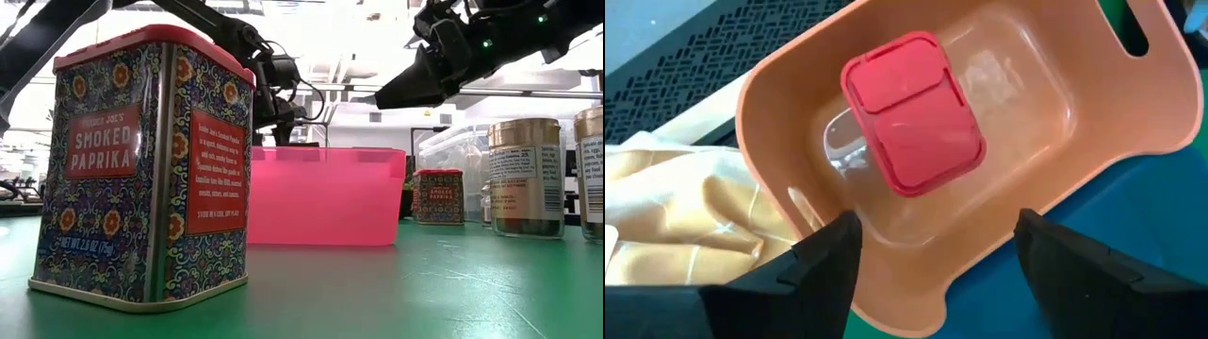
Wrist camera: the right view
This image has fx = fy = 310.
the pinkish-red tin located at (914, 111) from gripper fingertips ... 0.047 m
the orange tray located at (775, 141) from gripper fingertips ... 0.081 m
